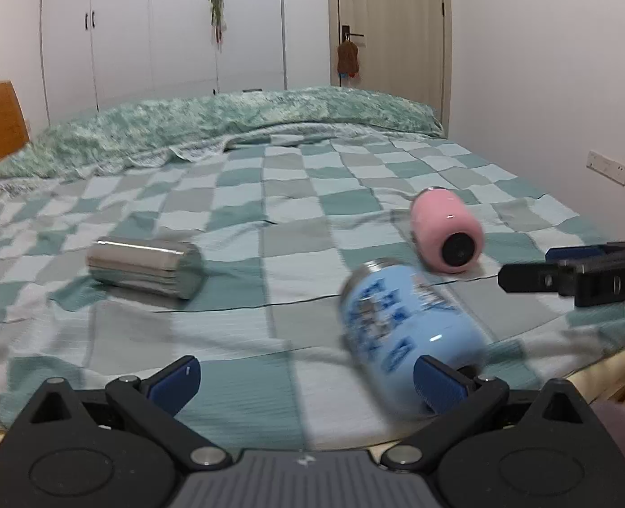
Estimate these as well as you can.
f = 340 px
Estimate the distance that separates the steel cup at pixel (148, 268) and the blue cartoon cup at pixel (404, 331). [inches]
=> Approx. 11.0 inches.
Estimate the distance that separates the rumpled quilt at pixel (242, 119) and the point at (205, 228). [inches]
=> Approx. 25.0 inches.
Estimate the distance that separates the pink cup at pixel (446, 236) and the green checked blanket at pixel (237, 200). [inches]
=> Approx. 15.4 inches.
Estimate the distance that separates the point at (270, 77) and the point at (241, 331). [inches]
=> Approx. 83.0 inches.
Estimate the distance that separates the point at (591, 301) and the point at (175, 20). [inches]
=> Approx. 95.7 inches.
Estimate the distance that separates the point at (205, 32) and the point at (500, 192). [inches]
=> Approx. 80.8 inches.
